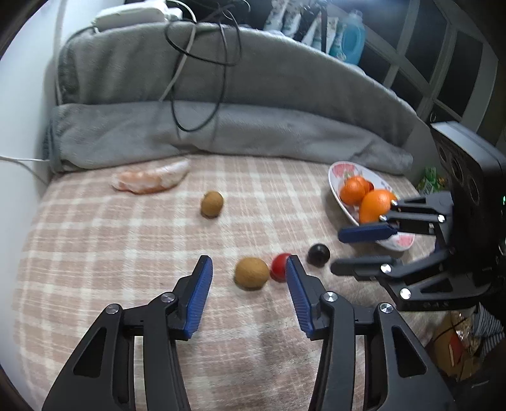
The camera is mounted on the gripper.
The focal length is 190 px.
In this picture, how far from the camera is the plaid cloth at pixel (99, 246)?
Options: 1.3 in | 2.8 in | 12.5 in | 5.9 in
5.9 in

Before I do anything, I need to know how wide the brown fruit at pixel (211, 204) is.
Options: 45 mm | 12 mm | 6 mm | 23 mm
23 mm

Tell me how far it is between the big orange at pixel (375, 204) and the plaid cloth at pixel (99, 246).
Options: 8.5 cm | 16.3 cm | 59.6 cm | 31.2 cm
31.2 cm

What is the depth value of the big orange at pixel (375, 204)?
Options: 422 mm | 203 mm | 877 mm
203 mm

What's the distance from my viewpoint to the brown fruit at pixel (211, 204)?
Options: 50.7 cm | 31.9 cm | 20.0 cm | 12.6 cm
20.0 cm

